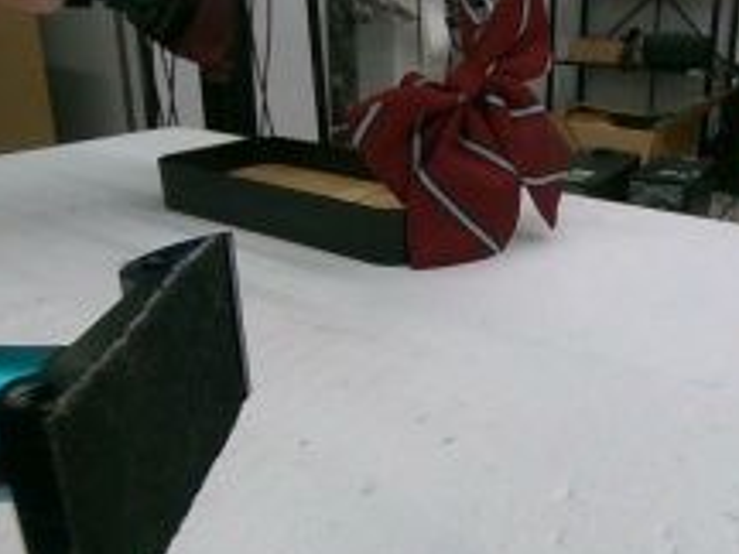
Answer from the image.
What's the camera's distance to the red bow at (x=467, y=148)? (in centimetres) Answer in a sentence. The z-distance from the camera to the red bow at (x=467, y=148) is 36.3 cm.
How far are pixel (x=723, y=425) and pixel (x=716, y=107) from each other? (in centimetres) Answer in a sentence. Taking depth into account, pixel (x=723, y=425) and pixel (x=716, y=107) are 275.2 cm apart.
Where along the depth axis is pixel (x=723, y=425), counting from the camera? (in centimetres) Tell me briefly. The range from the camera to pixel (x=723, y=425) is 23.0 cm.
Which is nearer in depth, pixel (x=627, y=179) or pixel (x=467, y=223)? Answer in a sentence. The nearer to the camera, of pixel (x=627, y=179) and pixel (x=467, y=223), is pixel (x=467, y=223).
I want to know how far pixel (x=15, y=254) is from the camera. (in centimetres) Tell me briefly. Measured from the camera, pixel (x=15, y=254) is 41.1 cm away.
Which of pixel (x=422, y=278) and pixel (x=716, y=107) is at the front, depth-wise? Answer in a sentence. When pixel (x=422, y=278) and pixel (x=716, y=107) are compared by distance to the camera, the closer is pixel (x=422, y=278).
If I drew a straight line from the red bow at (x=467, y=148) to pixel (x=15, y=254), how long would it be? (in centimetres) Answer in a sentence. The direct distance between the red bow at (x=467, y=148) and pixel (x=15, y=254) works out to 24.0 cm.
